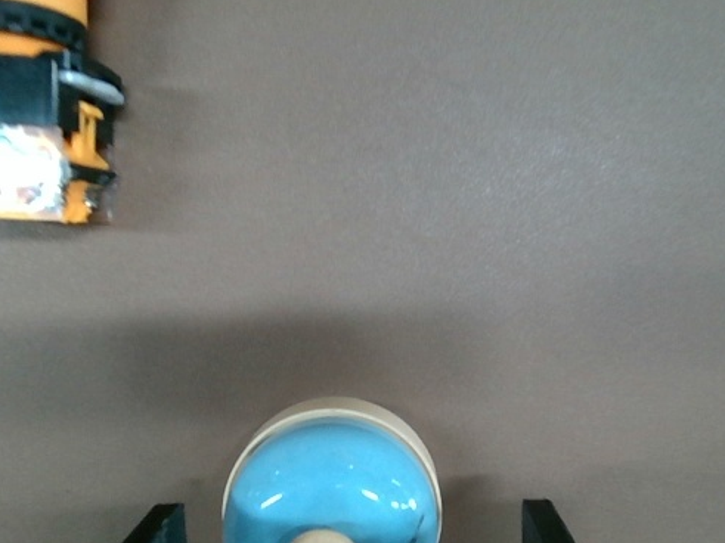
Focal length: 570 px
[INFO] distance camera to the surface at [397, 137]: 16.8 cm
[INFO] distance camera to the surface at [56, 34]: 15.0 cm
[INFO] distance camera to the surface at [417, 418]: 16.9 cm
[INFO] distance camera to the surface at [712, 15]: 16.5 cm
[INFO] distance camera to the surface at [660, 160]: 16.6 cm
